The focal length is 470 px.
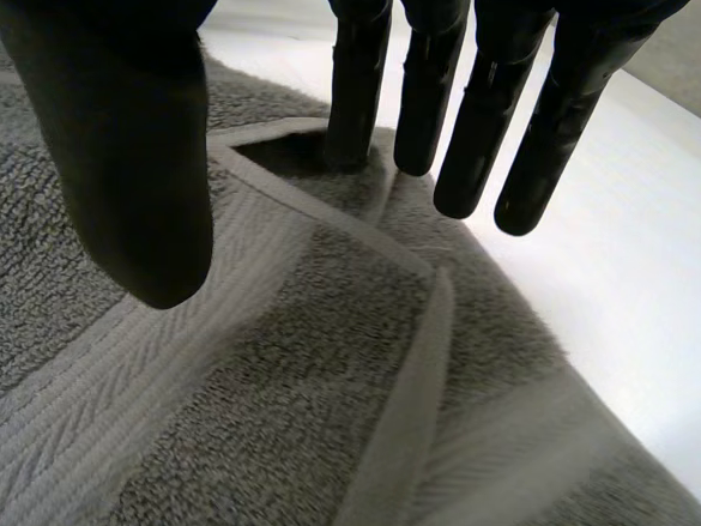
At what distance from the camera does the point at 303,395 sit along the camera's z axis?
0.506 feet

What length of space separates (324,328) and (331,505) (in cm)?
6.0

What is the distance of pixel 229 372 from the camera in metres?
0.155

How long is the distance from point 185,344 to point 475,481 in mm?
105

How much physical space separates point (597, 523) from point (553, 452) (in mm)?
25

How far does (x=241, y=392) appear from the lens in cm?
15.1

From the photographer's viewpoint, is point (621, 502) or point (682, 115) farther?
point (682, 115)

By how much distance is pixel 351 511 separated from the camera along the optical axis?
0.445 feet

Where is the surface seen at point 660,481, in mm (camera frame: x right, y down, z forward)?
(116, 82, 173)

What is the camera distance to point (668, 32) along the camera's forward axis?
0.606m

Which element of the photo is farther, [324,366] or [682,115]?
[682,115]

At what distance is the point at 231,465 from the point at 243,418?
15 mm

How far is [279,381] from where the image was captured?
6.16 inches

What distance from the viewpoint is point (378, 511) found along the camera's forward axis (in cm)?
13.8

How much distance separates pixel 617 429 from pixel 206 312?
16.5 centimetres

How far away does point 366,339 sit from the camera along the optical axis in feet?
0.577

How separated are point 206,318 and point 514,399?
0.119m

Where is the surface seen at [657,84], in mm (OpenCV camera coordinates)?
(412, -240, 625)

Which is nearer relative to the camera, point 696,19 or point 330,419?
point 330,419

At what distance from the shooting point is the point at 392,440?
0.153 meters

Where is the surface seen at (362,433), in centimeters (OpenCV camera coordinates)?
(0.4, 5.5, 15.1)
